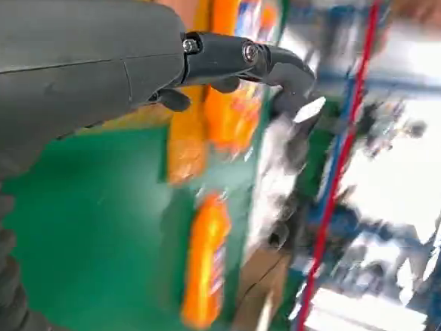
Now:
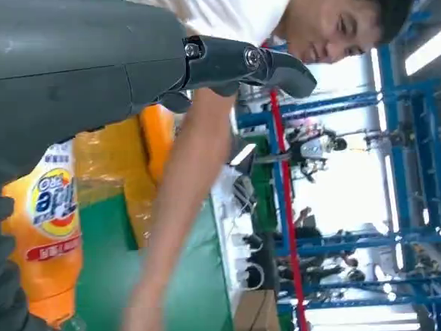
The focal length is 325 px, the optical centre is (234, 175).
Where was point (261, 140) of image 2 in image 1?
[333, 104]
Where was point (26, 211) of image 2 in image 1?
hidden
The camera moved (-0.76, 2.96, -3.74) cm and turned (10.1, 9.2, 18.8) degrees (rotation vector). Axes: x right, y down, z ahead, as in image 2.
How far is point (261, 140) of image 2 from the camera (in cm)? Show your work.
In image 1: (333, 104)
Lens distortion: small
Without the rotation = (333, 104) rotated by (-10.1, -9.2, -18.8) degrees = (260, 145)
Parallax in y = 145 − 140 = 5 px, too small to triangulate
Depth by eye ≈ 272.4 cm
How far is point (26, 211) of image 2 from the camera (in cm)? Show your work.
In image 1: hidden, so can't triangulate
Depth by eye ≈ 27.0 cm
